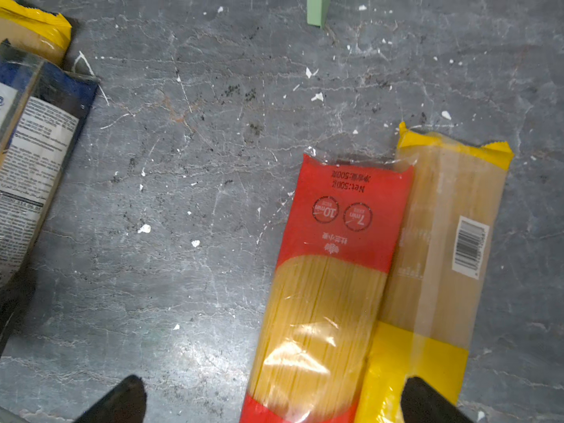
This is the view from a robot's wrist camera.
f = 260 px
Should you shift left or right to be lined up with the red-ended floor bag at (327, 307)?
right

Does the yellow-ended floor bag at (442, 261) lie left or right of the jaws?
right

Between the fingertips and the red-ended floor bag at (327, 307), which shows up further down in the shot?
the fingertips

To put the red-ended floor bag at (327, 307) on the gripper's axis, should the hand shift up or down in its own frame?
down

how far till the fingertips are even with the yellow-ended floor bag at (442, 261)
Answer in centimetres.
9.5

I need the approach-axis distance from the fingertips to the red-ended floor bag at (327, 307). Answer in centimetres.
8.9

